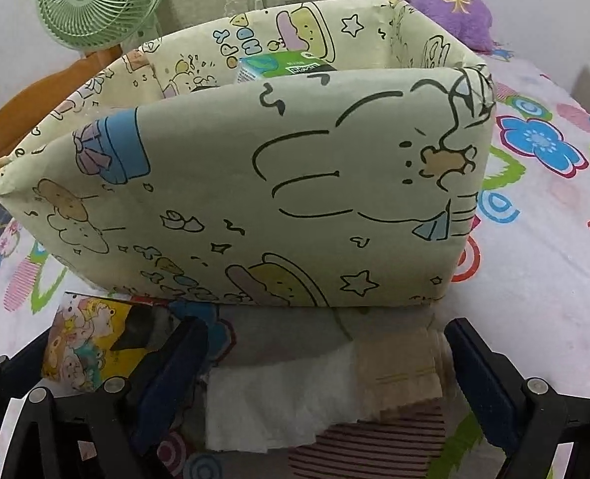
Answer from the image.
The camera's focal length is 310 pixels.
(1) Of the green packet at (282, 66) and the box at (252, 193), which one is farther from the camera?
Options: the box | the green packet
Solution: the green packet
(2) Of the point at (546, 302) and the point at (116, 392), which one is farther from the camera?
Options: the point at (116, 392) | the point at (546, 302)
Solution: the point at (546, 302)
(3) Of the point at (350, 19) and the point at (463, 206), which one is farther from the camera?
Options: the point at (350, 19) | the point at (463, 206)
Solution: the point at (350, 19)
